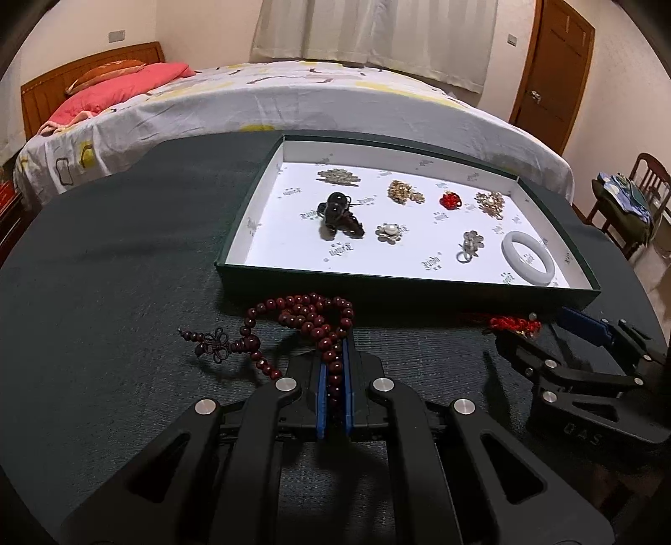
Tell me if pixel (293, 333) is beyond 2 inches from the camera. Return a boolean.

True

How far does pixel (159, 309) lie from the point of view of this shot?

6 inches

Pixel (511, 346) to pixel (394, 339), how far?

3 inches

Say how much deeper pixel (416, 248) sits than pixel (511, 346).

3 inches

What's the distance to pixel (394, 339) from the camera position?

6 inches

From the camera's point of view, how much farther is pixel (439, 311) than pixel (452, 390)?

1 inch

